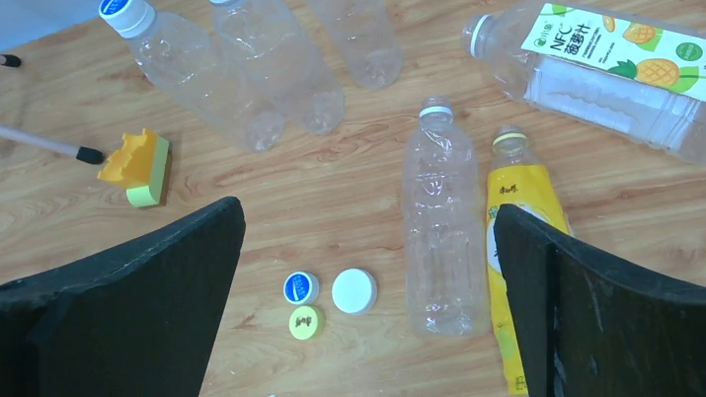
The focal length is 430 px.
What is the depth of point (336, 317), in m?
0.383
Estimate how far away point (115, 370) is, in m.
0.081
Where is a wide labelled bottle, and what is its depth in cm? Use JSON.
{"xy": [621, 76], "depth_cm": 30.9}
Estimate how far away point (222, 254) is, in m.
0.131
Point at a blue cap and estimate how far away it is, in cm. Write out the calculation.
Pixel: (301, 287)
Edges: (283, 288), (319, 288)
Apparent size = 319 − 283 = 36 px
Actual size ≈ 3.3 cm
Distance from the camera = focal length × actual size ÷ apparent size = 430 × 3.3 ÷ 36 = 39.4 cm
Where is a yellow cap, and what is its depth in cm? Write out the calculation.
Pixel: (305, 322)
Edges: (292, 335), (316, 310)
Apparent size = √((316 − 292)² + (335 − 310)²) = 35 px
Actual size ≈ 3.1 cm
Distance from the camera = focal length × actual size ÷ apparent size = 430 × 3.1 ÷ 35 = 38.1 cm
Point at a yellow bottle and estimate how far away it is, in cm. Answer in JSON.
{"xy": [524, 184], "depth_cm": 33.8}
